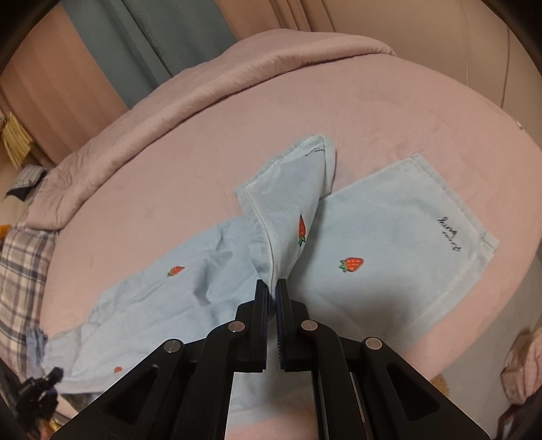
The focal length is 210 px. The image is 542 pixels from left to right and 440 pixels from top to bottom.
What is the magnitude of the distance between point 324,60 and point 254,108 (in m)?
0.32

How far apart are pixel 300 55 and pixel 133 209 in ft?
1.97

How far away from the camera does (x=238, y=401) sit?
0.13m

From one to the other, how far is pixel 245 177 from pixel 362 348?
25.3 centimetres

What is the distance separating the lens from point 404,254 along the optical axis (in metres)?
0.15

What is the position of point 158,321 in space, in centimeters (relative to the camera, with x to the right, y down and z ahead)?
(-12.5, 10.0, 19.4)

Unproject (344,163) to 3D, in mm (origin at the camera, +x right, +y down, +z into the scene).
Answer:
(88, -82, 230)

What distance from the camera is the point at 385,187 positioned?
0.19m

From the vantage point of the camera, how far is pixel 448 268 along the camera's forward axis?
127 millimetres

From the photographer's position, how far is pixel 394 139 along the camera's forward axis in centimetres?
22.4

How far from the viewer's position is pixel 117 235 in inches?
13.39

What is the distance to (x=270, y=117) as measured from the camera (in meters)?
0.35

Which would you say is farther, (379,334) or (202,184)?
(202,184)

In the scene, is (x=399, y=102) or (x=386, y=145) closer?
(x=386, y=145)

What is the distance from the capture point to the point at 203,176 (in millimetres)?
320

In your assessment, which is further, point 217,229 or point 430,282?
point 217,229

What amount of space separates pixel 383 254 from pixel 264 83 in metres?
0.56

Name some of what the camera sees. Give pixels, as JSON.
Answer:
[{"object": "plaid pillow", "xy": [24, 271]}]
